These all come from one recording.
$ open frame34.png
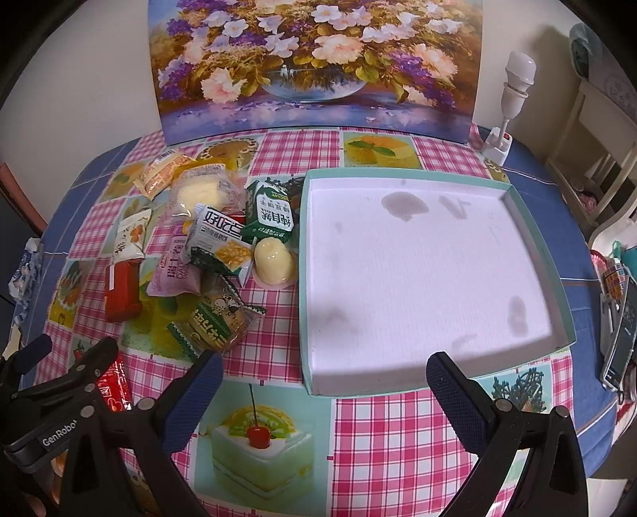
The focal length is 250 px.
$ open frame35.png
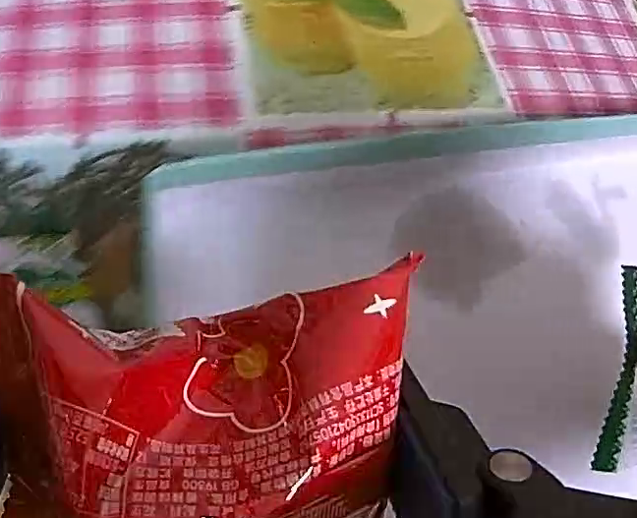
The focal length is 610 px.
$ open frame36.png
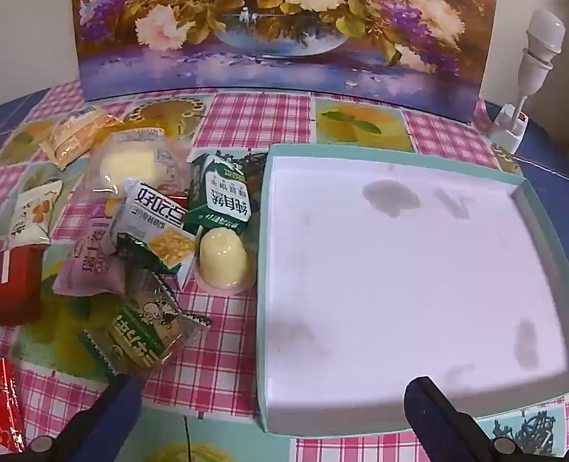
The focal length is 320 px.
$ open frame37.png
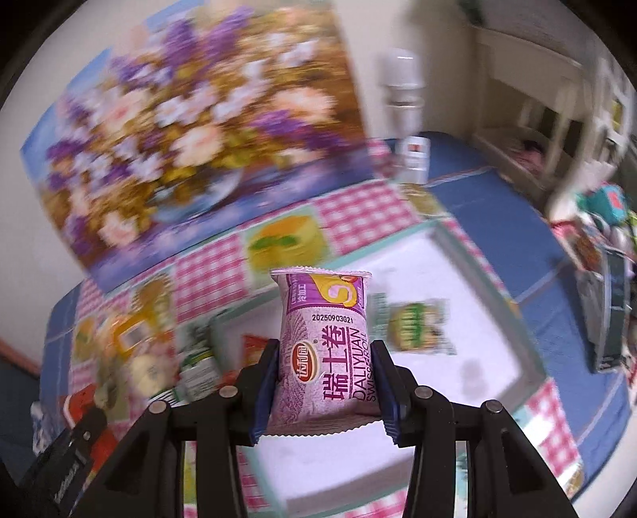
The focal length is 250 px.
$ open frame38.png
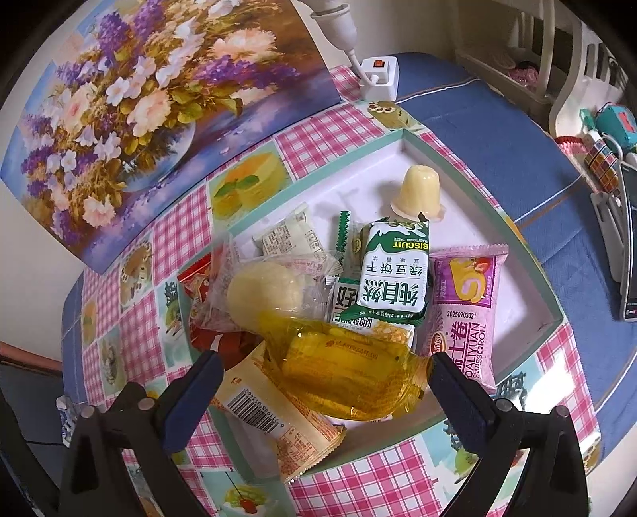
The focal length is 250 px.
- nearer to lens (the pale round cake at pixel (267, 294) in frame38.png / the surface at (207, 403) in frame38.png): surface at (207, 403) in frame38.png
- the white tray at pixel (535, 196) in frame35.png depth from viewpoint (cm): 24.2
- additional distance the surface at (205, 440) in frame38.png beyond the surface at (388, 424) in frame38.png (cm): 4.2
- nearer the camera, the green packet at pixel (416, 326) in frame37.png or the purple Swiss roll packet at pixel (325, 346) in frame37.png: purple Swiss roll packet
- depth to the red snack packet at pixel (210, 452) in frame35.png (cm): 8.8
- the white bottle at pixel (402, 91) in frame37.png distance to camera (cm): 17.0
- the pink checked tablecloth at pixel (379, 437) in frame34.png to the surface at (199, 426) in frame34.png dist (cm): 15.1
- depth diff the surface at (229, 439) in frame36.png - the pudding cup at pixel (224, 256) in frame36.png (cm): -4.3
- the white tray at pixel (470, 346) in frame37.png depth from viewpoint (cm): 21.2
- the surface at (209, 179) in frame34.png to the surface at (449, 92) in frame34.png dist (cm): 39.1
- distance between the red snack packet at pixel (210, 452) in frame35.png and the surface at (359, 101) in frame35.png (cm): 18.1
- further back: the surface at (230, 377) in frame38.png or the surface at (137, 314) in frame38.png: surface at (137, 314) in frame38.png
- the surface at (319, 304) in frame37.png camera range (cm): 10.8
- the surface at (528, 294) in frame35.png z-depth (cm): 22.5
